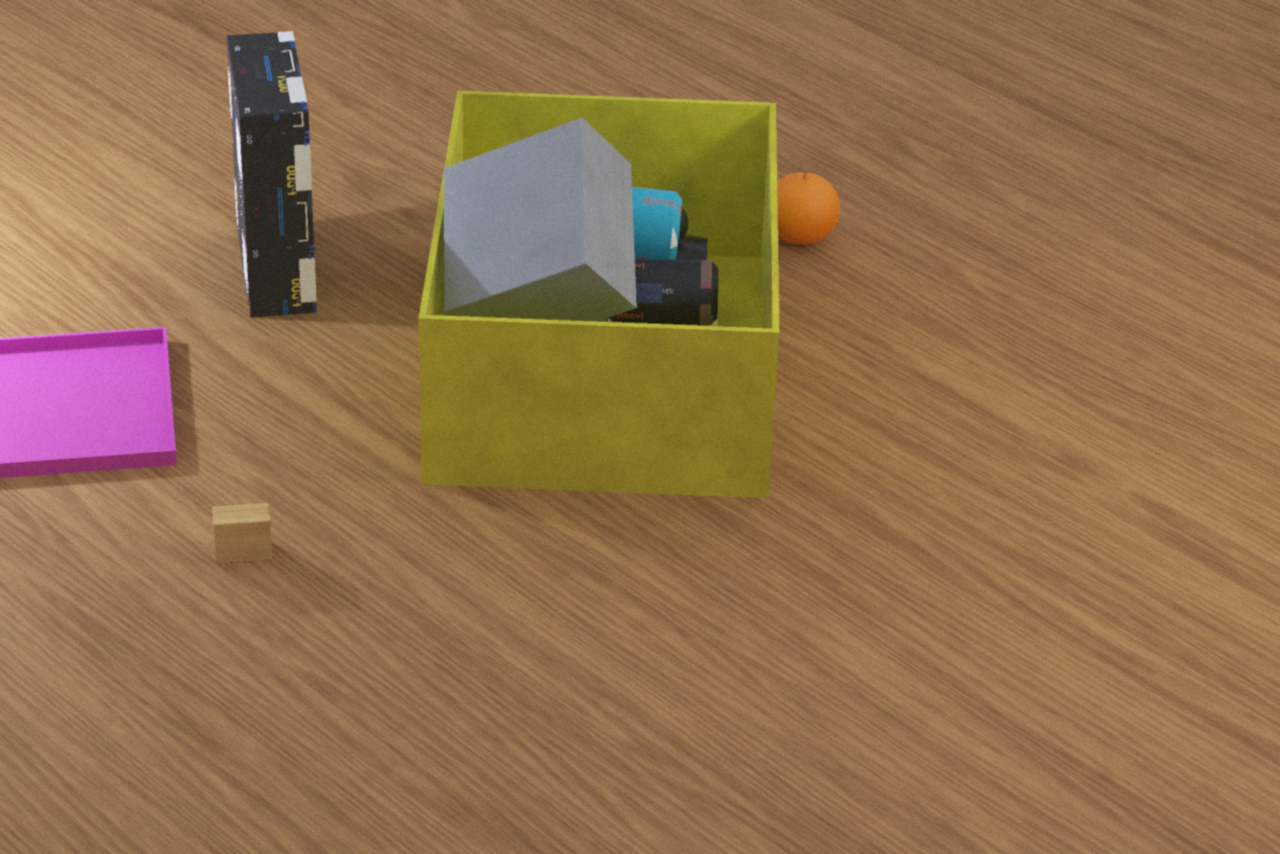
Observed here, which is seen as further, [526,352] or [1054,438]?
[1054,438]

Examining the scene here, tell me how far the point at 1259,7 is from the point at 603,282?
3.896ft

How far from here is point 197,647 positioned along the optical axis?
239.1 cm

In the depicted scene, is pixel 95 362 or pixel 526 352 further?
pixel 95 362

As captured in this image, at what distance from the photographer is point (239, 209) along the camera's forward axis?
9.300 feet

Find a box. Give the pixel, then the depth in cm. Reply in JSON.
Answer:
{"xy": [272, 173], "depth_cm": 271.2}

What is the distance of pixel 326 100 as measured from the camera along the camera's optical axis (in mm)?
3148

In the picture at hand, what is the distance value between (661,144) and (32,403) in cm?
63.7

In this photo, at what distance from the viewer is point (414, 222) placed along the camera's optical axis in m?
2.947

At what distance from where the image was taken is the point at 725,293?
2848 mm

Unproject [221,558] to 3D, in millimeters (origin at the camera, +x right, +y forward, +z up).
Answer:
(-347, 2479, -109)

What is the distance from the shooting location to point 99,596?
8.011 feet

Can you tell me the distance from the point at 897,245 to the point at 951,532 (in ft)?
1.550

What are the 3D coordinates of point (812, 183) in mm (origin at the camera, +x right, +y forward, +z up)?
(167, 2899, 236)

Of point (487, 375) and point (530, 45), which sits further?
point (530, 45)

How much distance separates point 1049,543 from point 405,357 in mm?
622

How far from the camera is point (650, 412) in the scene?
2533 mm

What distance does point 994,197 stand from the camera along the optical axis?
9.902 ft
